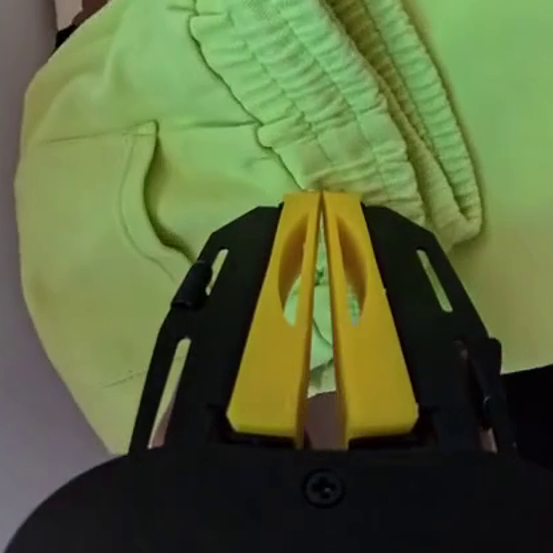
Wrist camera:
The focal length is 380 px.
the spot at 272,472 z distance from camera (inches): 2.2
point-to-point distance the spot at 389,465–the spot at 324,463 (inches): 0.4
the spot at 389,465 distance from lens (inches): 2.2
the spot at 259,457 distance to camera (inches): 2.3
the spot at 324,463 observed depth (inches): 2.2
